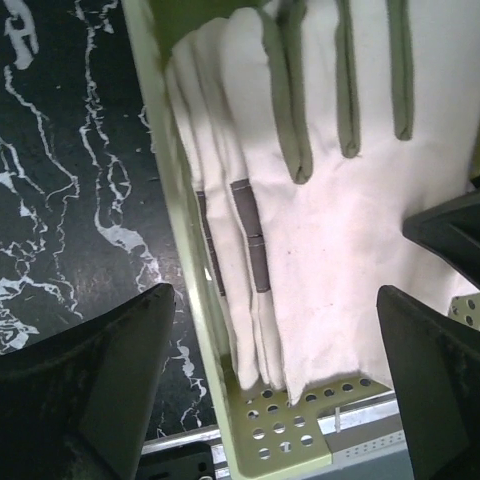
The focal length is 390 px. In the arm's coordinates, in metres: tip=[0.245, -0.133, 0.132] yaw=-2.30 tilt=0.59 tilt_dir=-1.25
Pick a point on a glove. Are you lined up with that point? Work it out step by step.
Glove: at (326, 109)
Spot straight below the gripper: (232, 228)
Offset right in the picture ≈ 0.048 m
Offset up in the picture ≈ 0.063 m
Picture right, in the arm's axes = (cos(yaw), sin(yaw)) = (cos(-2.30), sin(-2.30)) = (-0.666, -0.746)
Picture up, in the arm's axes = (-sin(yaw), cos(yaw)) = (0.746, -0.666)
Move = offset right × picture right + offset up × picture up = 0.048 × (-0.666, -0.746) + 0.063 × (0.746, -0.666) = (0.015, -0.078) m
Goal = tip + move = (0.245, -0.133) + (0.015, -0.078) = (0.260, -0.211) m
Length of the move = √(0.015² + (-0.078)²) = 0.079 m
Lined up (within 0.02 m)? 0.079 ≥ 0.02, so no
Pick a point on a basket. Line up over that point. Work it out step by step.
Basket: at (272, 440)
Spot straight below the gripper: (232, 228)
Offset right in the picture ≈ 0.016 m
Offset up in the picture ≈ -0.143 m
Picture right, in the arm's axes = (cos(yaw), sin(yaw)) = (cos(-2.30), sin(-2.30)) = (-0.666, -0.746)
Picture up, in the arm's axes = (-sin(yaw), cos(yaw)) = (0.746, -0.666)
Move = offset right × picture right + offset up × picture up = 0.016 × (-0.666, -0.746) + (-0.143) × (0.746, -0.666) = (-0.117, 0.083) m
Goal = tip + move = (0.245, -0.133) + (-0.117, 0.083) = (0.128, -0.050) m
Length of the move = √((-0.117)² + 0.083²) = 0.143 m
Lined up to begin with (within 0.02 m)? 0.143 ≥ 0.02, so no
